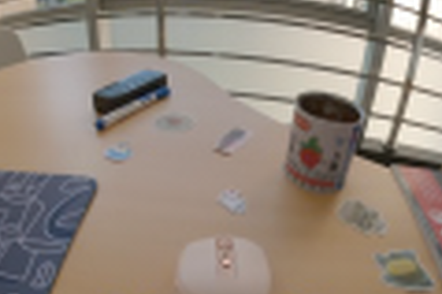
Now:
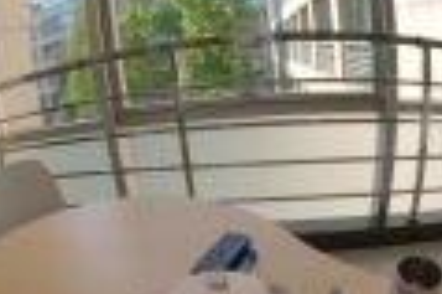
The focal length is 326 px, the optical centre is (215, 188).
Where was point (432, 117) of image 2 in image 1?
[424, 49]
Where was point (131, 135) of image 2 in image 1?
[112, 17]
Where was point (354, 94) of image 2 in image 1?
[347, 9]
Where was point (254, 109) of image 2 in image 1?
[238, 5]
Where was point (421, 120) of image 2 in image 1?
[412, 50]
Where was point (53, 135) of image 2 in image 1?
[37, 17]
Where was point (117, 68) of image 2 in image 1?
out of view
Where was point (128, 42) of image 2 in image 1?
out of view
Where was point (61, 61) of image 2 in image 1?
out of view
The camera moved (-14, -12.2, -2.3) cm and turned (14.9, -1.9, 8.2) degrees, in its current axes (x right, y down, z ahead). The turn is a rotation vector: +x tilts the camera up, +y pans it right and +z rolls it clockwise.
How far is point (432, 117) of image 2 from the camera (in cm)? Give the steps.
In image 1: (424, 49)
Lens distortion: too large to triangulate
Estimated depth ≈ 145.2 cm
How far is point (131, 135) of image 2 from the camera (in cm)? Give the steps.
In image 1: (112, 17)
Lens distortion: too large to triangulate
Estimated depth ≈ 175.1 cm
